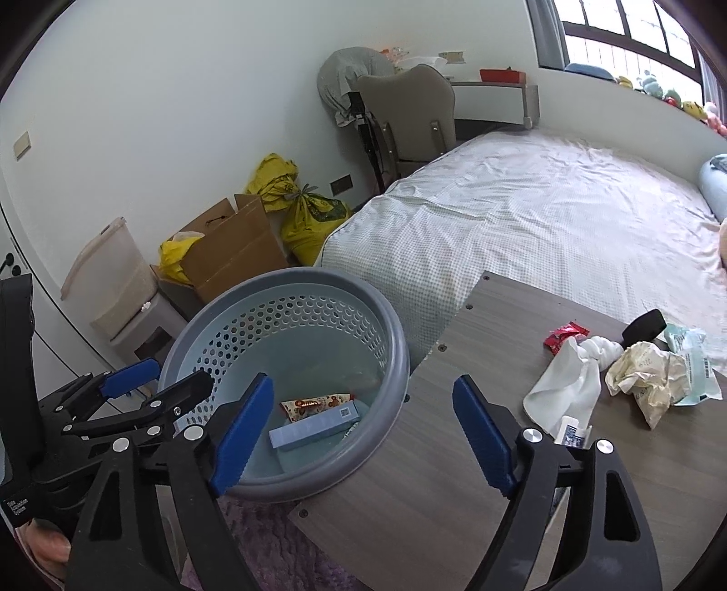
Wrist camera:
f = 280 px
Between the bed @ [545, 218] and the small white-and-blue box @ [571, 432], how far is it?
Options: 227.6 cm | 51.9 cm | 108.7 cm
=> 51.9 cm
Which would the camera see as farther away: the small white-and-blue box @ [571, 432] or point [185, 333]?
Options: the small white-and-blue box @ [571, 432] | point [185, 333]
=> point [185, 333]
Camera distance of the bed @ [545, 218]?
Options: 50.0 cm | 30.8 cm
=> 50.0 cm
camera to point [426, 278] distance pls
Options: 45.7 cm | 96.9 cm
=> 45.7 cm
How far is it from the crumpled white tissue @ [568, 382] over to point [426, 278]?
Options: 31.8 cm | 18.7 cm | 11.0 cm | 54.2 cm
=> 31.8 cm
